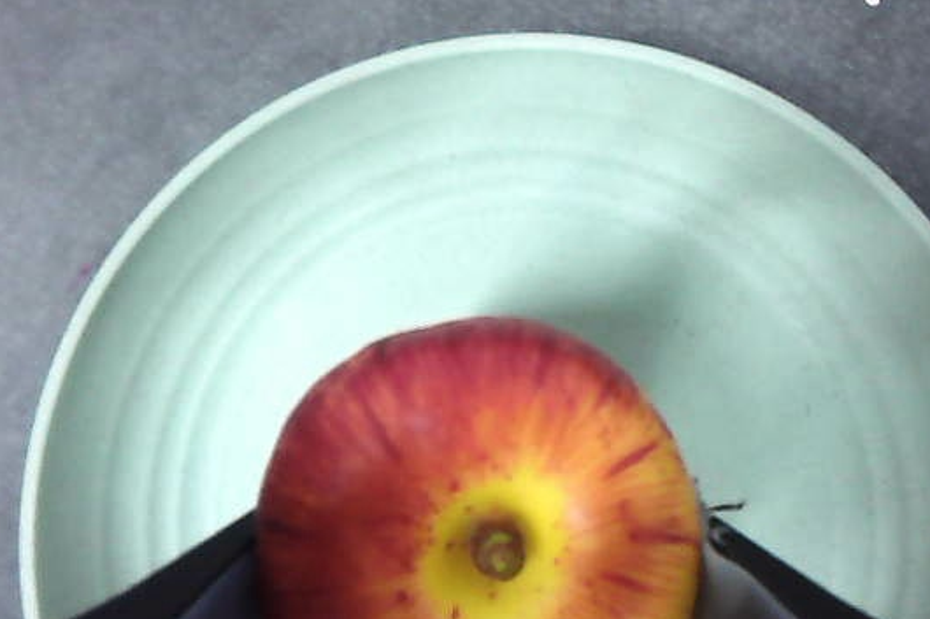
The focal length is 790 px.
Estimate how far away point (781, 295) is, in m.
0.172
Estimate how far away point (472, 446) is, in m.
0.104
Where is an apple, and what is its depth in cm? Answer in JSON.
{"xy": [479, 516], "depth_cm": 10.4}
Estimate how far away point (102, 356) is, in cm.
16.9
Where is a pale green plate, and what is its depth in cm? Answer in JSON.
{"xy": [616, 192], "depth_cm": 17.6}
